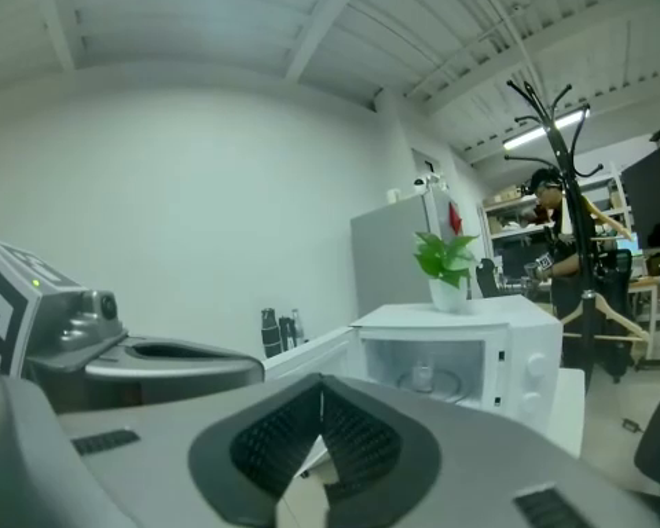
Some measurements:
estimated 3D distance, the point at (314, 173) to the microwave @ (475, 351)	126.1 cm
